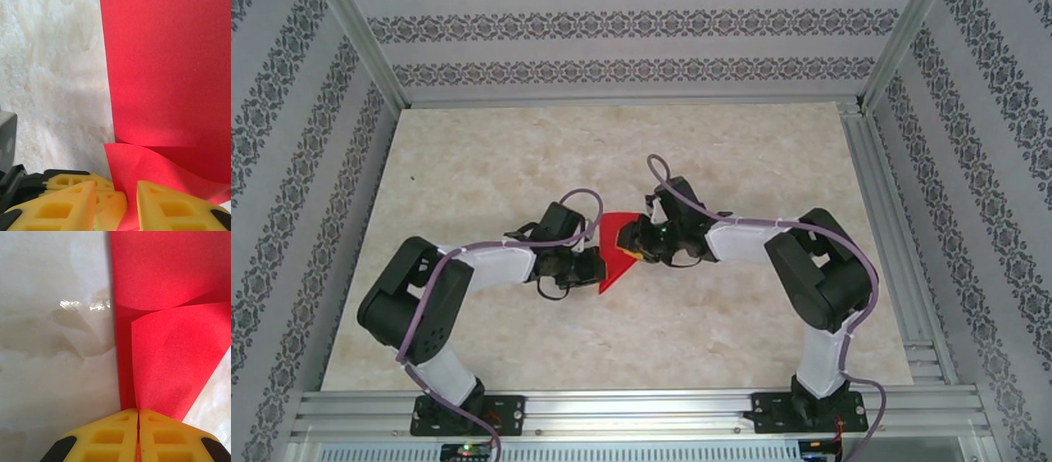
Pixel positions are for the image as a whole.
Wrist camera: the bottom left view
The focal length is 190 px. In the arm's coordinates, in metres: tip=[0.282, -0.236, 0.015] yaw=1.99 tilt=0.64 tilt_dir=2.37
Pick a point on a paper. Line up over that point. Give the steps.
Paper: at (179, 351)
Where the gripper would land: (137, 415)
Error right in the picture ≈ 0.026 m
Error up in the picture ≈ 0.030 m
Picture right, in the arm's axes = (cos(yaw), sin(yaw)) = (cos(1.99), sin(1.99)) = (-0.407, 0.913)
Picture up, in the arm's axes = (-sin(yaw), cos(yaw)) = (-0.913, -0.407)
Move = error right · picture right + error up · picture up = 0.026 · (-0.407, 0.913) + 0.030 · (-0.913, -0.407) = (-0.038, 0.012) m
New position = tip + move = (0.282, -0.236) + (-0.038, 0.012) = (0.244, -0.224) m
Length of the move = √((-0.038)² + 0.012²) = 0.040 m
Lined up before the move (within 0.02 m)? 0.040 ≥ 0.02, so no
